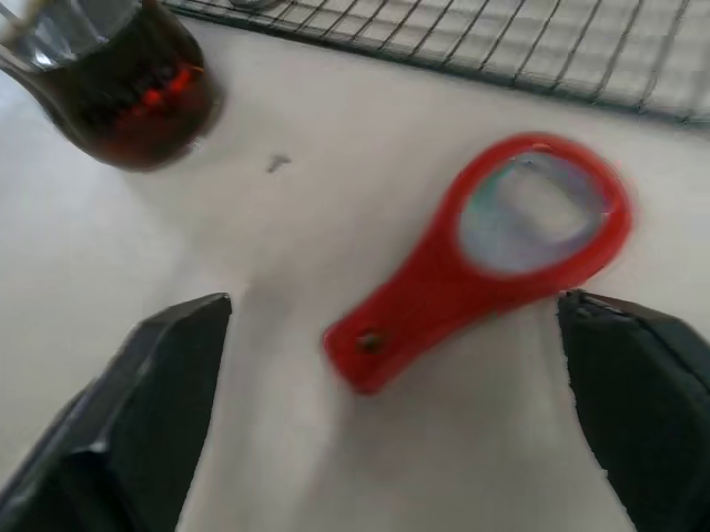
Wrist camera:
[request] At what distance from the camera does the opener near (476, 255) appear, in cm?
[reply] 11.3 centimeters
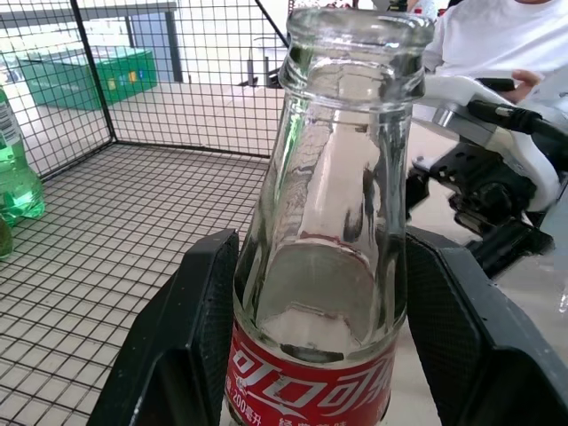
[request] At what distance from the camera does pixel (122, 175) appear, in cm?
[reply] 38.3 centimeters
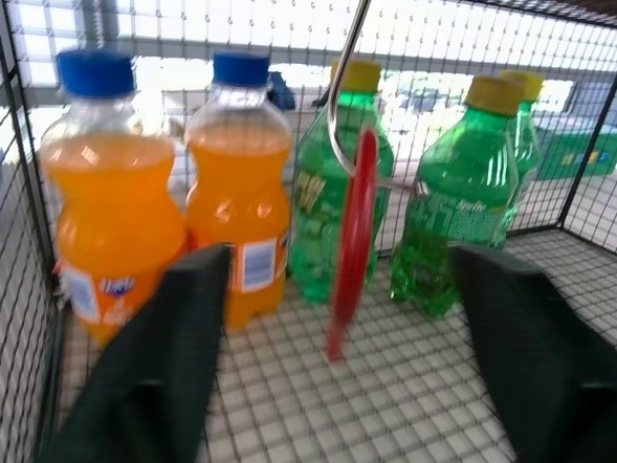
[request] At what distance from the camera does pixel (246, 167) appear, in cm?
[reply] 21.3 centimeters
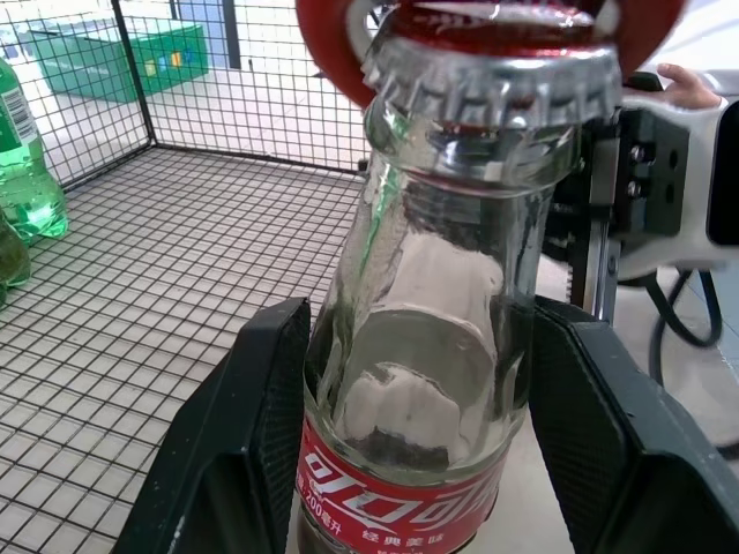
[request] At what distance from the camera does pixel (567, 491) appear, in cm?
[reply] 7.8 centimeters
